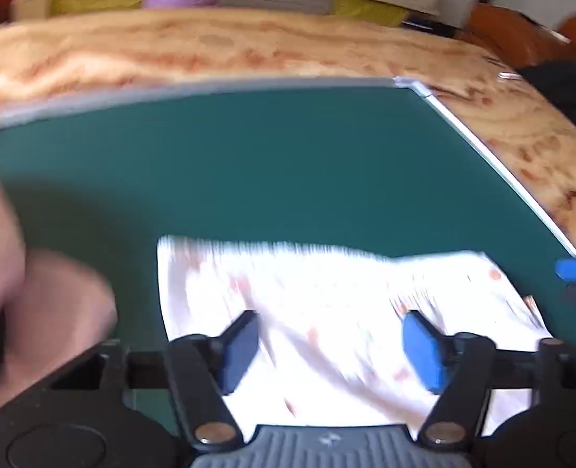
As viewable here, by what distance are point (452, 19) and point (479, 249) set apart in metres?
3.026

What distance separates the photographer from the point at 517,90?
0.702m

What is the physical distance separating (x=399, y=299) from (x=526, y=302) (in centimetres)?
12.2

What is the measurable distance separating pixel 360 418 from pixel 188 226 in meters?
0.166

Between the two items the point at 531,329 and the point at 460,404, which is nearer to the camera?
the point at 460,404

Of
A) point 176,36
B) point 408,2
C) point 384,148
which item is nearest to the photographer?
point 384,148

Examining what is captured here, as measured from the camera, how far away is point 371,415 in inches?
7.36

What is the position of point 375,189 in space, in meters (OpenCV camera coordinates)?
(0.077, -0.039, 0.339)

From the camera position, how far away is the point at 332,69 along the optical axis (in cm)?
48.9

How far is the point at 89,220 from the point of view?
0.249m

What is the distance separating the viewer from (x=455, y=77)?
61.9 cm

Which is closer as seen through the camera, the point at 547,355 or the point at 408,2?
the point at 547,355

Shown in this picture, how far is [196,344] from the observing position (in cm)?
10.2

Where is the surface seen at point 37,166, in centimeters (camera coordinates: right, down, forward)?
(-20.2, -5.1, 26.6)

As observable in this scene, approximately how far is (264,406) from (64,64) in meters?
0.435

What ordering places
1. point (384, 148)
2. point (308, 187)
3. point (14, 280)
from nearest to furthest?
point (14, 280) < point (308, 187) < point (384, 148)

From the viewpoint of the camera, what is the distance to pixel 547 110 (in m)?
0.691

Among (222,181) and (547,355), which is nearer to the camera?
(547,355)

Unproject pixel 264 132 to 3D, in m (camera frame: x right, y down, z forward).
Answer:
(-0.023, -0.093, 0.355)

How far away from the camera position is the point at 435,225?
328 millimetres

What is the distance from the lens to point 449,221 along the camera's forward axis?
33.7cm

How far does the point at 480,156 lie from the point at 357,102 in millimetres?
165

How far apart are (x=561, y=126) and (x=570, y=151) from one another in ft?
0.354
